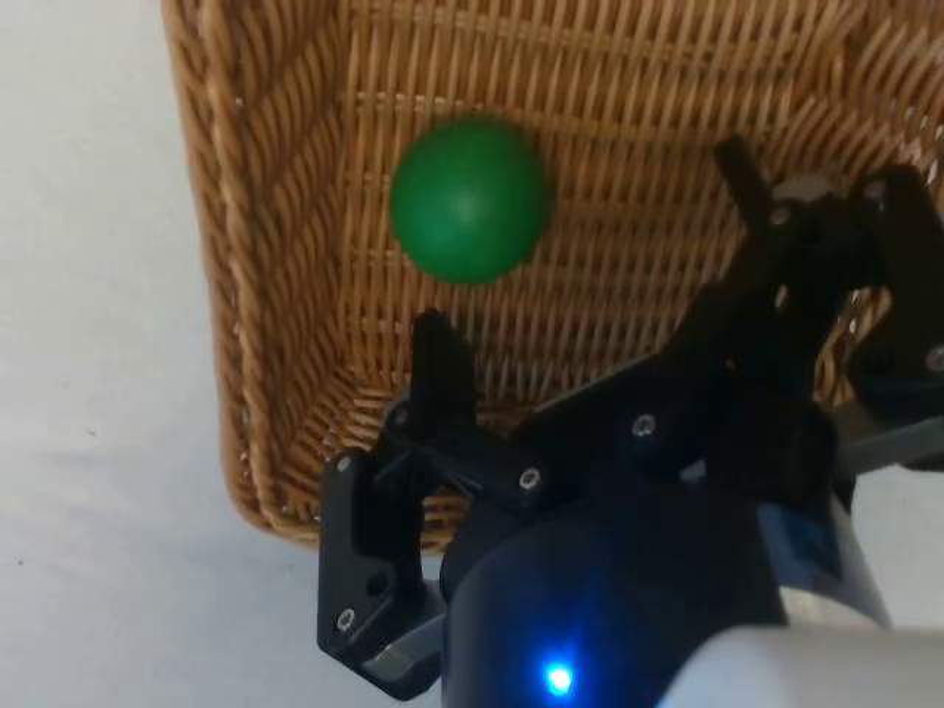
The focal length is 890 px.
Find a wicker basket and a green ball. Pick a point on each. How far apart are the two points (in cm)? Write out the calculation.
Wicker basket: pixel (282, 370), depth ≈ 27.0 cm
Green ball: pixel (469, 199), depth ≈ 23.7 cm
Difference across the image ≈ 7.2 cm
Depth difference = 27.0 − 23.7 = 3.3 cm
Total distance = √(difference across the image² + depth difference²) = √(7.2² + 3.3²) = 7.9 cm
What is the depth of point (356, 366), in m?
0.319
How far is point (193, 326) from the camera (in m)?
0.329
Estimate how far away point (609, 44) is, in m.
0.240
